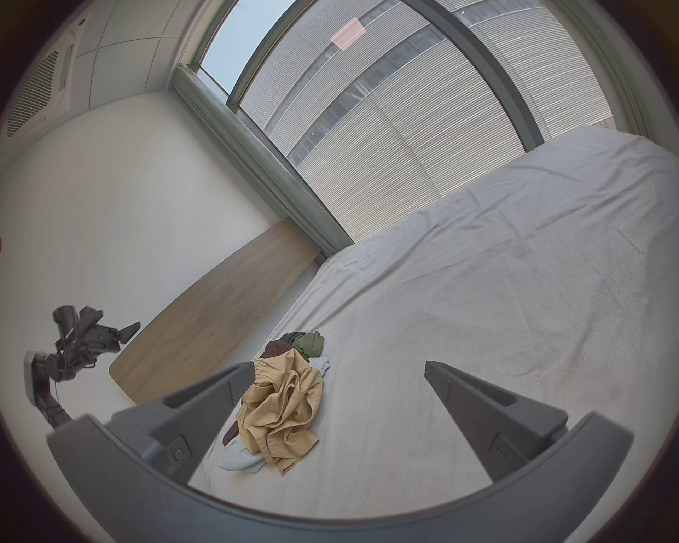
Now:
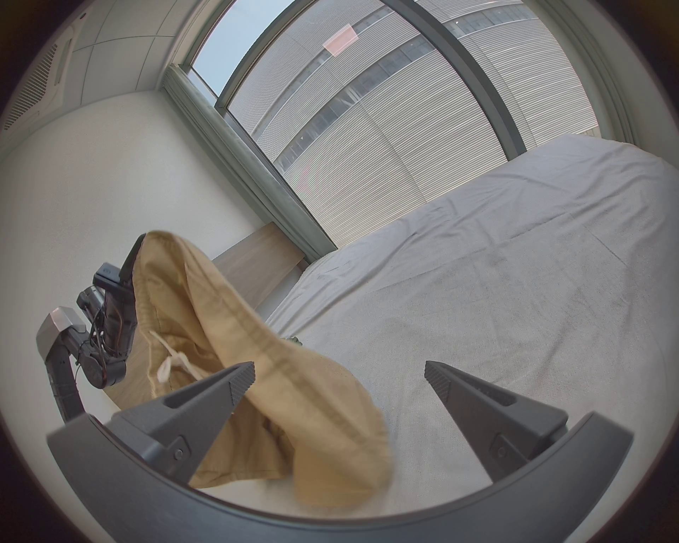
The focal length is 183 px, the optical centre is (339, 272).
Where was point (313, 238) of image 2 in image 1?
[330, 232]
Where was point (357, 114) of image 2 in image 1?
[367, 107]
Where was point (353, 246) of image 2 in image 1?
[371, 239]
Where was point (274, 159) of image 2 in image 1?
[286, 155]
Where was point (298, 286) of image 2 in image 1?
[316, 281]
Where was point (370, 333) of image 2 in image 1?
[397, 326]
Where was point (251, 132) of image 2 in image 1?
[263, 128]
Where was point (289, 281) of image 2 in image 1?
[306, 275]
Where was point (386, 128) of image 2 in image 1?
[402, 120]
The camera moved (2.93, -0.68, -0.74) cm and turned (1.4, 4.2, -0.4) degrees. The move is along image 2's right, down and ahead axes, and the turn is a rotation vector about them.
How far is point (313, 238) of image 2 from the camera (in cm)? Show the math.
Same point in image 1: (330, 232)
Lens distortion: small
Corrected for the turn = (330, 232) rotated by (-1.4, -4.2, 0.4) degrees = (317, 236)
Parallax in x = 317 − 313 = 4 px, too small to triangulate
Estimated depth ≈ 134.7 cm
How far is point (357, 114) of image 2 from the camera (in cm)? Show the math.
Same point in image 1: (367, 107)
Lens distortion: too large to triangulate
Estimated depth ≈ 88.9 cm
